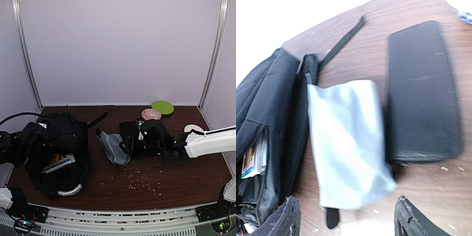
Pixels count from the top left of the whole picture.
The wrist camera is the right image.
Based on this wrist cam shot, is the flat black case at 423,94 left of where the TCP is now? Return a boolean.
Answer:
false
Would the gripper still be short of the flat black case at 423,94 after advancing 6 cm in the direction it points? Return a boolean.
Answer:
true
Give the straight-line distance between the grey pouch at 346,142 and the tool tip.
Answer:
roughly 10.4 cm
